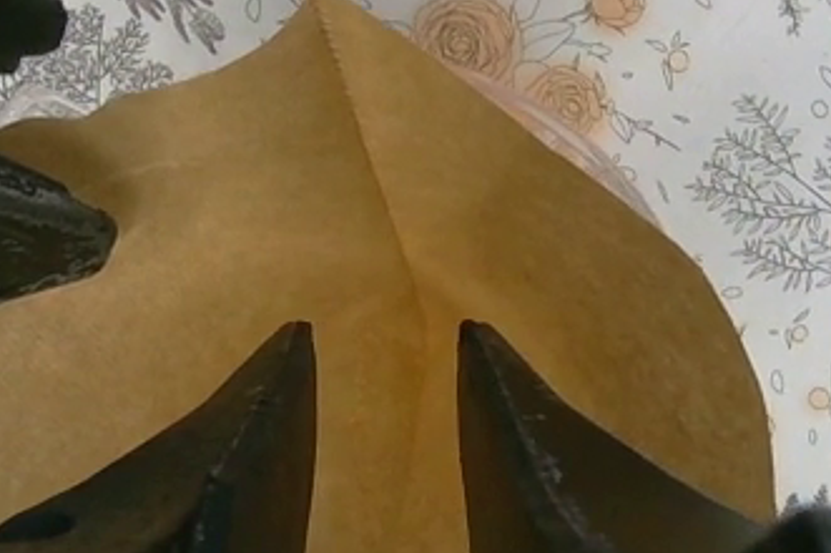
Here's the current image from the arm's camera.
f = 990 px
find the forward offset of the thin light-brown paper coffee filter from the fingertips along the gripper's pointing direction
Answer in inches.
0.4in.

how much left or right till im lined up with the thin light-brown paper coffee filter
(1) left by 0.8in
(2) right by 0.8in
1

